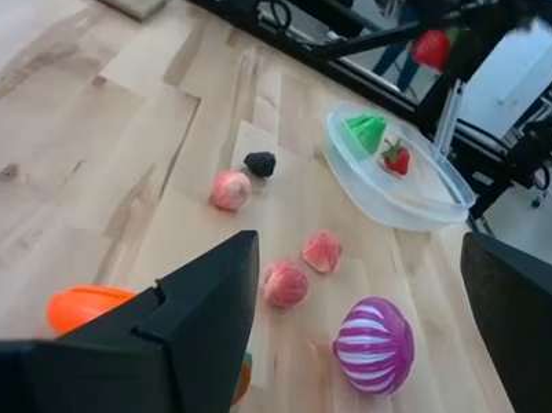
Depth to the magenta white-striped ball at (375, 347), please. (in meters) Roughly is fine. The magenta white-striped ball at (375, 347) sits about 0.26 meters away.
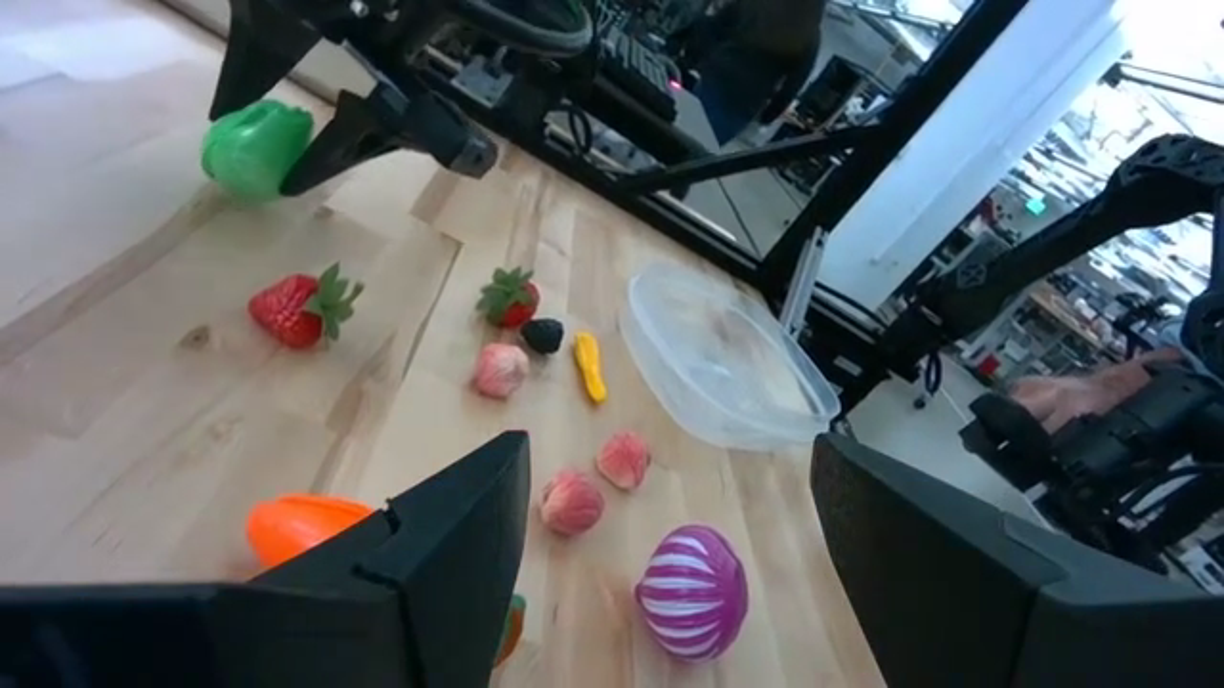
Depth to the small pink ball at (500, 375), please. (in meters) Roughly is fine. The small pink ball at (500, 375) sits about 0.33 meters away.
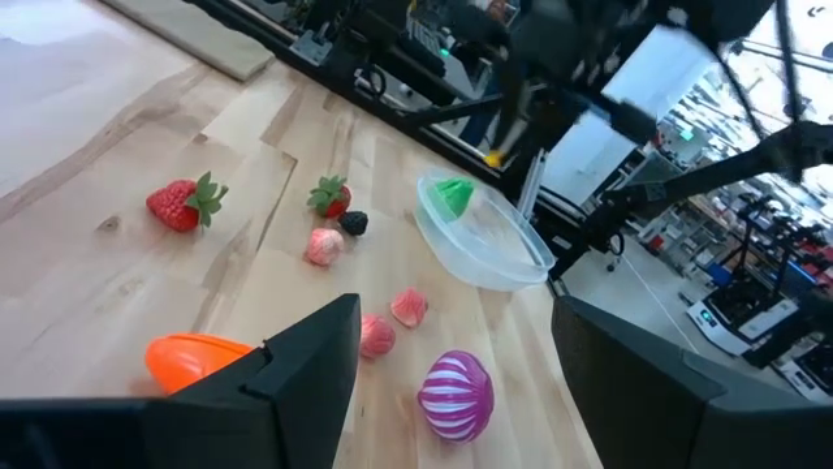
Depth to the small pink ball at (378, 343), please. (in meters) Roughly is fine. The small pink ball at (378, 343) sits about 0.29 meters away.
